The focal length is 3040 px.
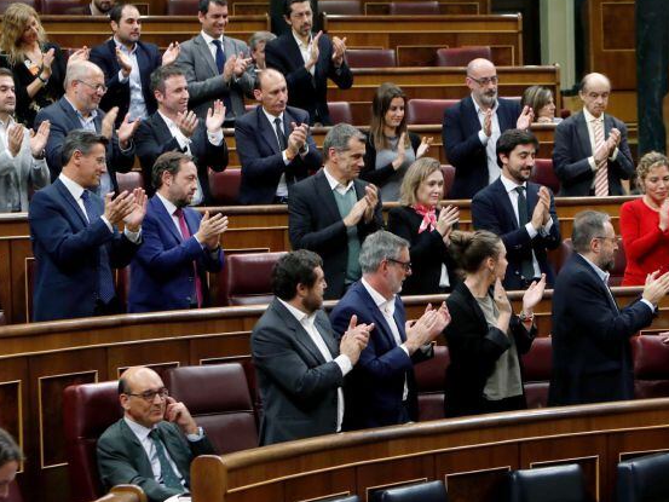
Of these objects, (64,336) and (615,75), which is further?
(615,75)

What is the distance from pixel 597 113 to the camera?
1172cm

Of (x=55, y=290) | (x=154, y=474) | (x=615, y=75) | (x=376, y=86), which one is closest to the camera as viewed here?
(x=154, y=474)

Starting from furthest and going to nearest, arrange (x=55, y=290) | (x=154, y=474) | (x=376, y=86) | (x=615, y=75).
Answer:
(x=615, y=75)
(x=376, y=86)
(x=55, y=290)
(x=154, y=474)

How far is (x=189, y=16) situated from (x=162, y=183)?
24.8ft

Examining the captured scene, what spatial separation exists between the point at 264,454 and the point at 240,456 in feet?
0.48

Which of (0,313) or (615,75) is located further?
(615,75)

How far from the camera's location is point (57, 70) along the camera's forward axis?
37.3 feet

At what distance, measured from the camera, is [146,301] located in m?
9.09

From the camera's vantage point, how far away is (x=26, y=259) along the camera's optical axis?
9.82 meters

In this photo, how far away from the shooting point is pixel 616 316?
331 inches

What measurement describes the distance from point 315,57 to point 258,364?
16.0 ft

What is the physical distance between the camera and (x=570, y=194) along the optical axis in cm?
1191

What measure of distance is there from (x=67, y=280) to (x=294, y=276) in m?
1.36

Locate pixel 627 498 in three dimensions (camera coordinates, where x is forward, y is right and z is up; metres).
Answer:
(7.89, 0.76, -0.64)

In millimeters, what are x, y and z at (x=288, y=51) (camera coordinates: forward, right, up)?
(12492, -189, 819)

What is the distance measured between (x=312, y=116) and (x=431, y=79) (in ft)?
6.95

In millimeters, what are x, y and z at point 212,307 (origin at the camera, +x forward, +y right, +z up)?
(9552, -383, -178)

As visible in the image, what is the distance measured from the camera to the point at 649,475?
7.96 meters

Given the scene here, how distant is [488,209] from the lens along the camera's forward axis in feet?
32.3

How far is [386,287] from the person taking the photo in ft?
26.0

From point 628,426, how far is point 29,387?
163 centimetres
